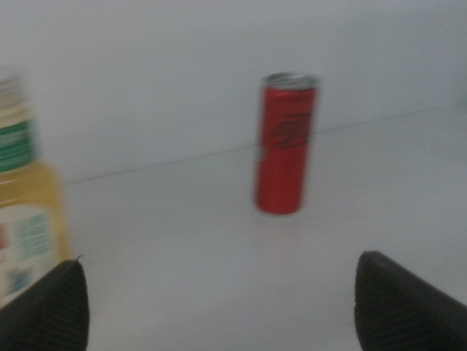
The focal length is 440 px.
the can width (real) (cm): 4.9
foreground pick, the can vs the tea bottle: tea bottle
the can estimated length (cm): 14.9
Euclidean distance the can at (285, 143) to the tea bottle at (6, 190) (cm): 26.4
